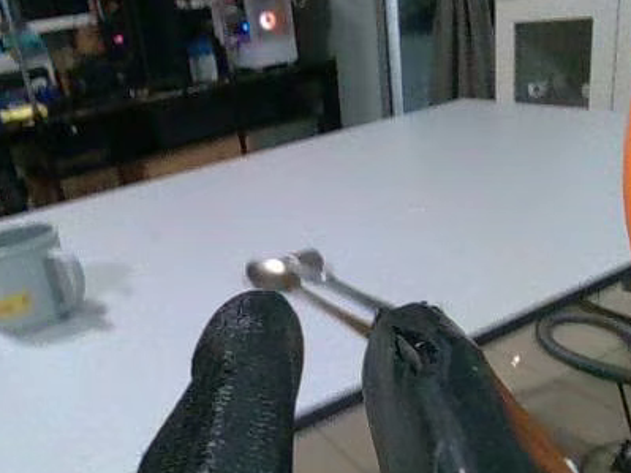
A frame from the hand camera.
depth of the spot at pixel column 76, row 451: 38.5 centimeters
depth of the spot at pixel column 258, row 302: 8.9 centimeters
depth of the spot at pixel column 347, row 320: 50.1 centimeters
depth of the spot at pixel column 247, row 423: 6.3 centimeters
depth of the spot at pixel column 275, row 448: 6.2 centimeters
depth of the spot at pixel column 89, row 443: 39.0 centimeters
